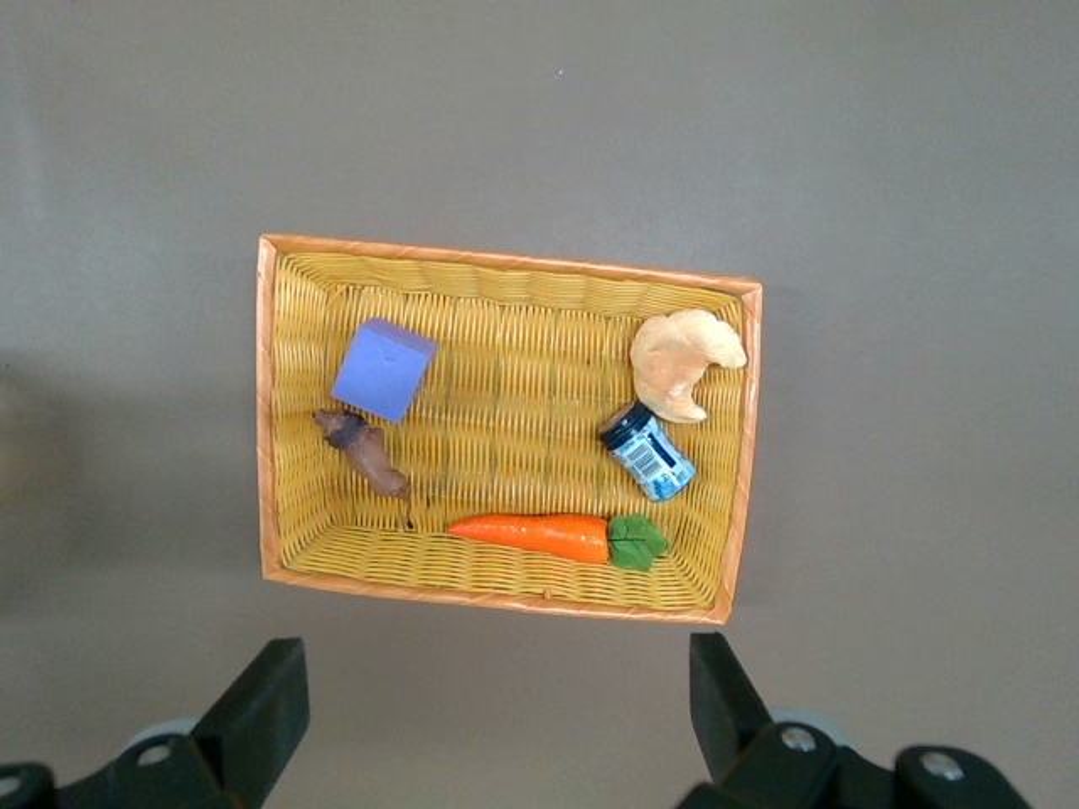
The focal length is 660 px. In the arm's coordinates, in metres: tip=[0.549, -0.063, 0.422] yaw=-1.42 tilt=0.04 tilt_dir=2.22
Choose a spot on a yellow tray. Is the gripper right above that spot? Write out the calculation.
Yellow tray: at (270, 422)
Spot straight below the gripper: (543, 411)
Gap right in the image ≈ -0.214 m
Gap up in the image ≈ 0.001 m
Image right, in the arm's axes = (cos(yaw), sin(yaw)) = (cos(-1.42), sin(-1.42)) = (0.150, -0.989)
Image up, in the arm's axes = (-sin(yaw), cos(yaw)) = (0.989, 0.150)
Move = gap right · image right + gap up · image up = -0.214 · (0.150, -0.989) + 0.001 · (0.989, 0.150) = (-0.031, 0.212) m
New position = tip + move = (0.549, -0.063) + (-0.031, 0.212) = (0.518, 0.149) m
Length of the move = √((-0.031)² + 0.212²) = 0.214 m
Lined up (within 0.02 m)? 0.214 ≥ 0.02, so no
